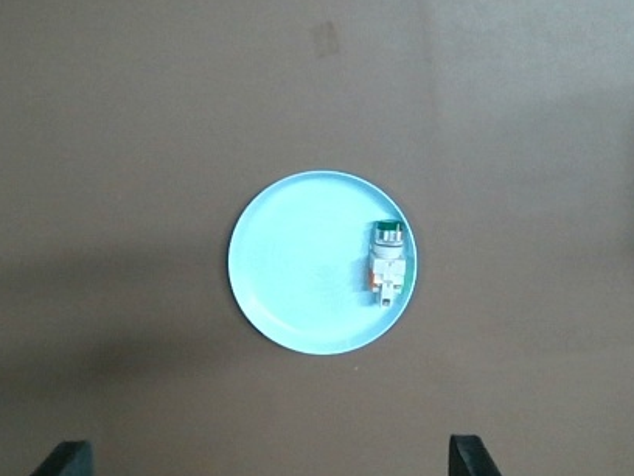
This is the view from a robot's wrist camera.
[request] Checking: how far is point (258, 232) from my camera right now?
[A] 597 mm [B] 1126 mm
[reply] [A]
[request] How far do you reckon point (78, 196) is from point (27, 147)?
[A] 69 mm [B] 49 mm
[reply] [A]
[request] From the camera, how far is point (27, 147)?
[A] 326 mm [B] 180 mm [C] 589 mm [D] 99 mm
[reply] [C]
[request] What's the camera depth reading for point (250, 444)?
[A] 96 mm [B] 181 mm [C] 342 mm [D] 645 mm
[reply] [D]
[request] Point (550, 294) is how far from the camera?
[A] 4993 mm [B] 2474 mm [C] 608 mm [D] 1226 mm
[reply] [C]
